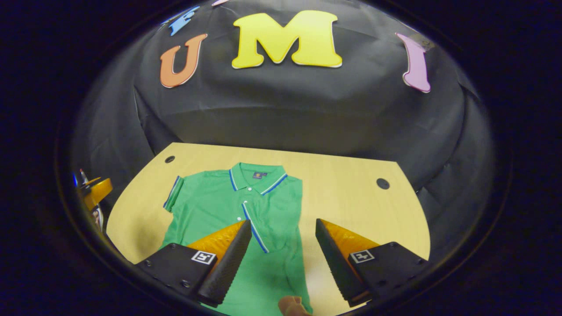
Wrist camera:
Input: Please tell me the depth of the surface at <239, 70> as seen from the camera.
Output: Depth: 361 mm.
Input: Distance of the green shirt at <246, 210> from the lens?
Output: Its depth is about 316 mm.
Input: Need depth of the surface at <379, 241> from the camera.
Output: 223 mm.
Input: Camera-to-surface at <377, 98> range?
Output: Roughly 338 mm.
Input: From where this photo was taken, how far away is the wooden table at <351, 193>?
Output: Close to 364 mm.
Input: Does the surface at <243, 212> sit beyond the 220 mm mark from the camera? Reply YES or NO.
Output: YES
